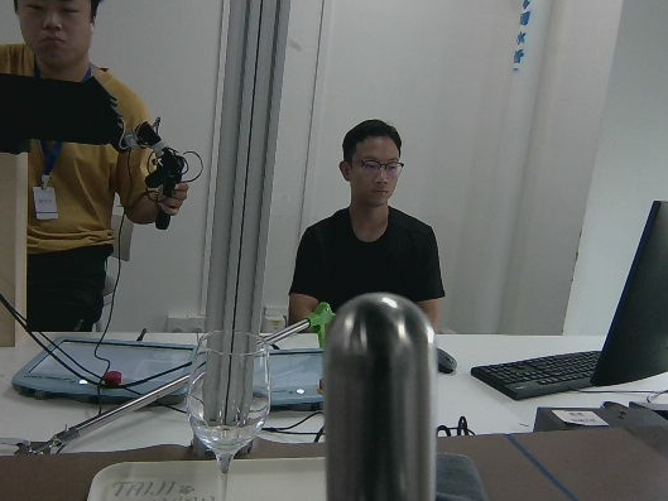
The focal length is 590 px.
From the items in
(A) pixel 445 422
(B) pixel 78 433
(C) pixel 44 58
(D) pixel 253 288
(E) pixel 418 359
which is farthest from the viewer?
(C) pixel 44 58

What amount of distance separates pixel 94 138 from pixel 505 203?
1912mm

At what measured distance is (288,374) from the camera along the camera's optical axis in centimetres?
116.0

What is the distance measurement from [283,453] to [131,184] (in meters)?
1.24

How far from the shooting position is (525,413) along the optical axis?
1156mm

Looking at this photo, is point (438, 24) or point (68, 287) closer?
point (68, 287)

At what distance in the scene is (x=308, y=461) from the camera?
698 millimetres

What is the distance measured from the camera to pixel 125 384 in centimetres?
102.9

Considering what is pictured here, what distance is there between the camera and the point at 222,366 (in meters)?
0.51

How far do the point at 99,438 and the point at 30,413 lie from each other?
142 millimetres

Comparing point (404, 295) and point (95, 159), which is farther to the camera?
point (404, 295)

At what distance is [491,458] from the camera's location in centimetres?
77.3

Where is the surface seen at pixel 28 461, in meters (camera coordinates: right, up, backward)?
(-0.339, -0.234, -0.655)

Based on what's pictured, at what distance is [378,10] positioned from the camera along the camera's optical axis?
2597 millimetres

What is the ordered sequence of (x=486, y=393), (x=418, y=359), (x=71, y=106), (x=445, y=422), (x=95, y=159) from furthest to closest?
(x=95, y=159) → (x=486, y=393) → (x=71, y=106) → (x=445, y=422) → (x=418, y=359)

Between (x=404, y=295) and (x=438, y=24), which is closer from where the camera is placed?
(x=404, y=295)

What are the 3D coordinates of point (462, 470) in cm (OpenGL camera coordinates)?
(15.5, -26.4, -70.9)

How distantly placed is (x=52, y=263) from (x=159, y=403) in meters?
0.72

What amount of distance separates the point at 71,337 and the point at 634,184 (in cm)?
211.6

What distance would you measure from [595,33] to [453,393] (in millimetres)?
1723

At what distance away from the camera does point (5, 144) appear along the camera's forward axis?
1153mm

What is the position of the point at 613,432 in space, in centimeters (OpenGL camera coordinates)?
(42.1, -27.4, -88.7)

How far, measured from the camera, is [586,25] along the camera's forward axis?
229.9cm
